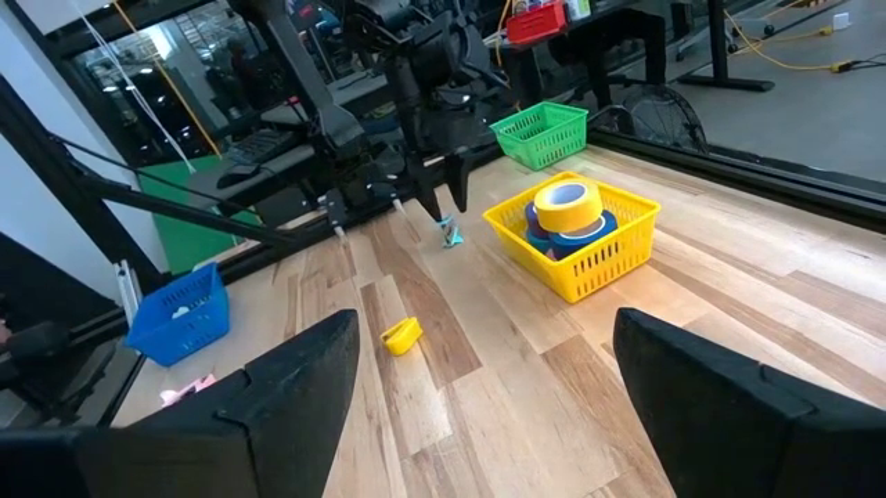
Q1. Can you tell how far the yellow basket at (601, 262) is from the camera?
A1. 15.2 inches.

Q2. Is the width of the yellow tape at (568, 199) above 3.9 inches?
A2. No.

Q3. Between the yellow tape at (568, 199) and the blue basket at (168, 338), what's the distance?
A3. 20.4 inches.

